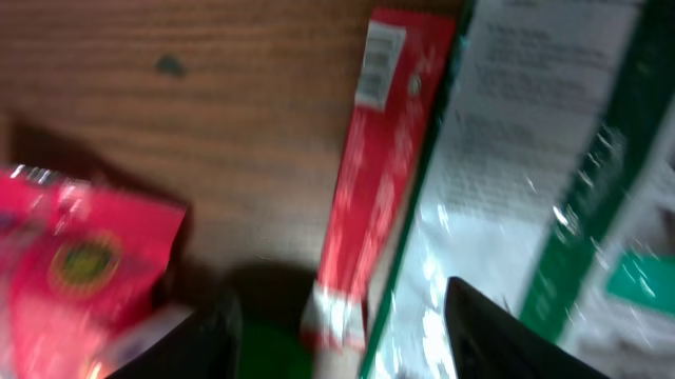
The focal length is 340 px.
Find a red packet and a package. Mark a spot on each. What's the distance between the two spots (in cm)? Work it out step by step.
Red packet: at (408, 36), depth ≈ 13.7 cm
Package: at (502, 215), depth ≈ 13.5 cm
Gap in the image plane ≈ 8.1 cm
Depth gap = 13.7 - 13.5 = 0.2 cm
Straight-line distance = √(gap in the image plane² + depth gap²) = √(8.1² + 0.2²) = 8.1 cm
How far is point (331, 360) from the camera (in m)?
0.173
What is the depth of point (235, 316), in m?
0.096
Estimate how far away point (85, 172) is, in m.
0.181
